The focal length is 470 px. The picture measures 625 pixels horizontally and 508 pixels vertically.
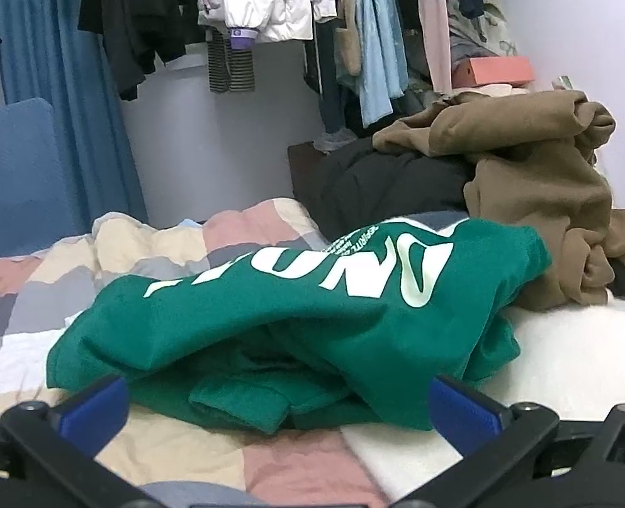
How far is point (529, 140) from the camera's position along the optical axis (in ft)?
1.996

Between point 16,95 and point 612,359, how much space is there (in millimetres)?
2633

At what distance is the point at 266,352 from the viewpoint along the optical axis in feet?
1.522

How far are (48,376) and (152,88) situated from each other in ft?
7.522

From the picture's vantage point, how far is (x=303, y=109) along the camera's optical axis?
2.724m

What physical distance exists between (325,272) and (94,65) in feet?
7.426

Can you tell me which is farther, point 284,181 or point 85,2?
point 284,181

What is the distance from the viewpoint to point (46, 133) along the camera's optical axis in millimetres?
1481

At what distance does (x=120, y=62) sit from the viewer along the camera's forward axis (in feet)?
4.752

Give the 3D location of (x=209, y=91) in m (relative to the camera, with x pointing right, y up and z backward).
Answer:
(-0.573, 0.929, -2.502)

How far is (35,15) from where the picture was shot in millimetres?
1935

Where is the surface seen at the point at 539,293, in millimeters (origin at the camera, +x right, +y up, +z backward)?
(265, -44, -499)

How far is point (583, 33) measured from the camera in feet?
5.560

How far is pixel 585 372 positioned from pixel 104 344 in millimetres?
505

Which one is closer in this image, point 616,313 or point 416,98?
point 616,313

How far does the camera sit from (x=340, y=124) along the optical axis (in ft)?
8.466

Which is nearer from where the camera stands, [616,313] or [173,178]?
[616,313]
